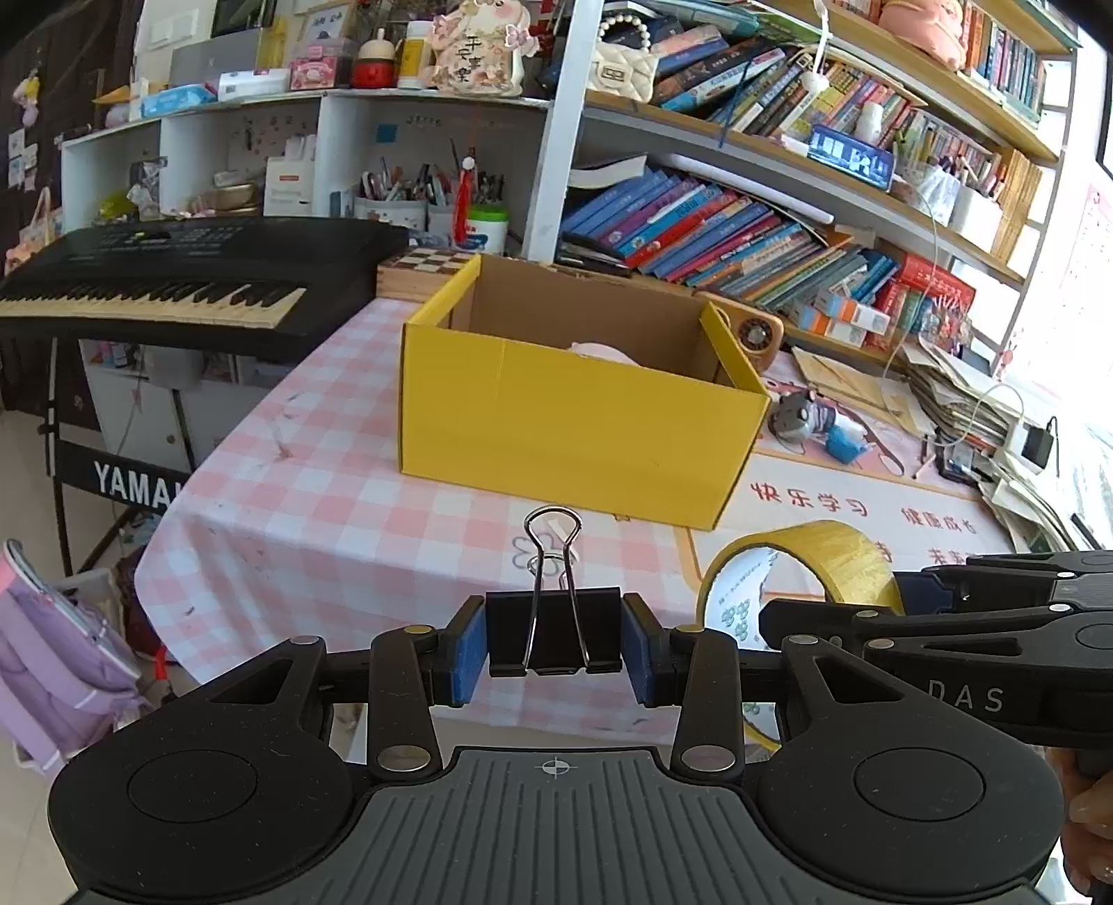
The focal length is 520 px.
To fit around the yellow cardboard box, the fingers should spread 23.7 centimetres.
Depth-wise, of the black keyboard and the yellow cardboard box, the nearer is the yellow cardboard box.
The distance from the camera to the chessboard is 63.2 centimetres.
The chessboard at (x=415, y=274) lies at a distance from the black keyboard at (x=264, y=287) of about 21.1 centimetres.
